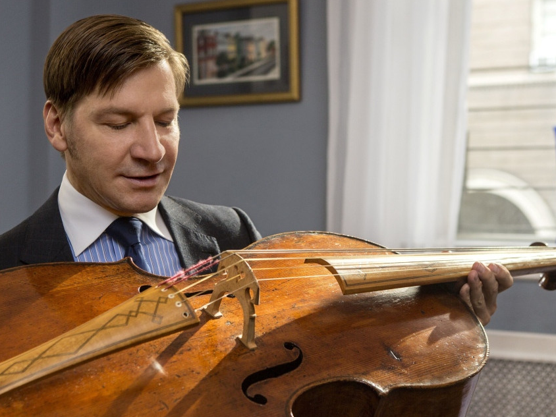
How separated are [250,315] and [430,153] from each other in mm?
1678

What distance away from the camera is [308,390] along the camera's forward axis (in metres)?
0.76

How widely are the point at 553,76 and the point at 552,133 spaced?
209 millimetres

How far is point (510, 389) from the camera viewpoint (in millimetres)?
2214

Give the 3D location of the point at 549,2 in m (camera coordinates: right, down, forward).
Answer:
(0.99, -0.76, 2.41)

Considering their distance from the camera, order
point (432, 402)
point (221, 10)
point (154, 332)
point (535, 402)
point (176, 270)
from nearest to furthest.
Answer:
point (154, 332)
point (432, 402)
point (176, 270)
point (535, 402)
point (221, 10)

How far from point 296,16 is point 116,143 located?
1.71 meters

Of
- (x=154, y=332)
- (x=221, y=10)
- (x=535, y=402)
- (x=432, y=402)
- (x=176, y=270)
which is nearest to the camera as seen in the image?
(x=154, y=332)

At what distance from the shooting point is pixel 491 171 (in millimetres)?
2481

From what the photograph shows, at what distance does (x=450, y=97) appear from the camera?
2.32 meters

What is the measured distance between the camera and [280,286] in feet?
3.24

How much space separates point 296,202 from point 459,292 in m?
1.46

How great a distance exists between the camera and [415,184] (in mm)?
2337

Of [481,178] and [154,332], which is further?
[481,178]

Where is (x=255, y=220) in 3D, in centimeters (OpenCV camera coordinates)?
(-9, 5, 263)

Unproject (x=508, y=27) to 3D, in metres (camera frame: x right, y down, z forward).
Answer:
(0.86, -0.68, 2.45)

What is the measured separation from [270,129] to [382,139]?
1.57ft

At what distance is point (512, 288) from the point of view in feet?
7.33

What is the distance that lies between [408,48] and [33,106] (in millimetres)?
1491

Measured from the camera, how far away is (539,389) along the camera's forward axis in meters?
2.18

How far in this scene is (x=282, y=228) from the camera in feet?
8.50

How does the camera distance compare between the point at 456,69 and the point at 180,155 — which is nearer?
the point at 456,69

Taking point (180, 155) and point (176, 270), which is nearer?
point (176, 270)
